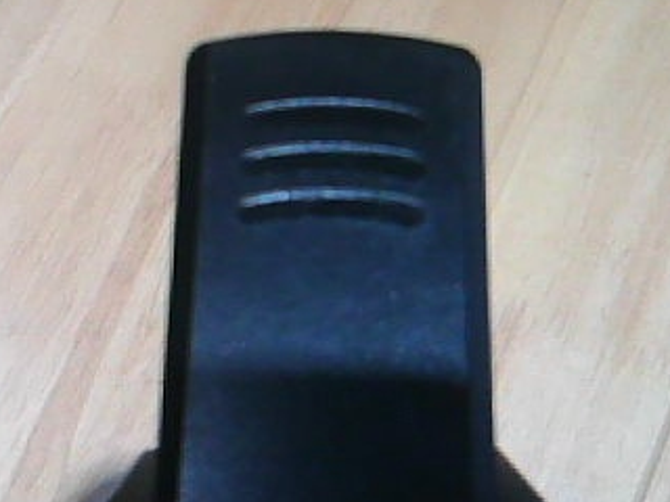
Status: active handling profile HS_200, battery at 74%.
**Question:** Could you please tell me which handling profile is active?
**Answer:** The active handling profile is HS_200.

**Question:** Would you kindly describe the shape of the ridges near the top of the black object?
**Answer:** Long, thin, slightly curved bars

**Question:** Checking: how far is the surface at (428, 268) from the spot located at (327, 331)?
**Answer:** around 1.2 cm

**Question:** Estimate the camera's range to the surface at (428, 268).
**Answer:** around 10.0 cm

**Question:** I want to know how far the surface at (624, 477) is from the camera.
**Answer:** around 28.4 cm

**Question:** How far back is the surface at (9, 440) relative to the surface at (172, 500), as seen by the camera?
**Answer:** around 19.9 cm

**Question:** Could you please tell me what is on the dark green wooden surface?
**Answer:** The wooden surface is actually pale tan rather than dark green, and a black object is seen in front of it.

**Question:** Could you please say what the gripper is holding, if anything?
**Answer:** Nothing it is clearly holding

